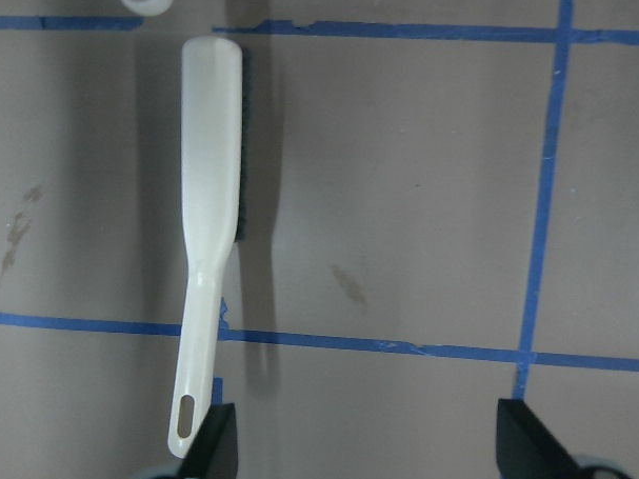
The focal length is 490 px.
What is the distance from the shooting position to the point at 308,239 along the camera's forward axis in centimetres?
37.7

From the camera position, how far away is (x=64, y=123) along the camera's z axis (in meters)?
0.378

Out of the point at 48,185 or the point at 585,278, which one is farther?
the point at 48,185

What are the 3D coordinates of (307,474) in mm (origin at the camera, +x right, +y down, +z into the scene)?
(-10, 199, 413)

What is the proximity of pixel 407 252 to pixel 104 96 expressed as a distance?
25.7 cm

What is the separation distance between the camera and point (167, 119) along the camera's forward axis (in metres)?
0.370

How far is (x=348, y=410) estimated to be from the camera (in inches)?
15.71

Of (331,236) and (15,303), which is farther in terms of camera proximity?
(15,303)

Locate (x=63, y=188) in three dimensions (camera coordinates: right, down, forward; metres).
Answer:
(-0.201, -0.040, 0.387)

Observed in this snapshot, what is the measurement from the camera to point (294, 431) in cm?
40.7

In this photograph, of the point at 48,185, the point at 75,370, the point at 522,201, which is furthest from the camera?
the point at 75,370

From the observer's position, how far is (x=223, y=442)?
0.130 m

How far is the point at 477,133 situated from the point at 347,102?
0.096m

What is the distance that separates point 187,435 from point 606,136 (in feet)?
1.159

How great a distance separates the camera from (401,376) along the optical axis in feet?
1.279

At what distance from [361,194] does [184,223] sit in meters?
0.130

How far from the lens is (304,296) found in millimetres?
385

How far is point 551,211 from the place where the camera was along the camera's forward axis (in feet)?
1.170

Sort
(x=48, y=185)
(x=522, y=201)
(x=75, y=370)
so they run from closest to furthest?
1. (x=522, y=201)
2. (x=48, y=185)
3. (x=75, y=370)

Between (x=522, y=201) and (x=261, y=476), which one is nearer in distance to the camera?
(x=522, y=201)

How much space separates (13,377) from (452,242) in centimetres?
38.5

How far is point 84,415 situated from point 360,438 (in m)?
0.237

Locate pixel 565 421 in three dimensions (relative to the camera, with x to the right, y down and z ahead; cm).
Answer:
(19.6, 14.5, 38.4)
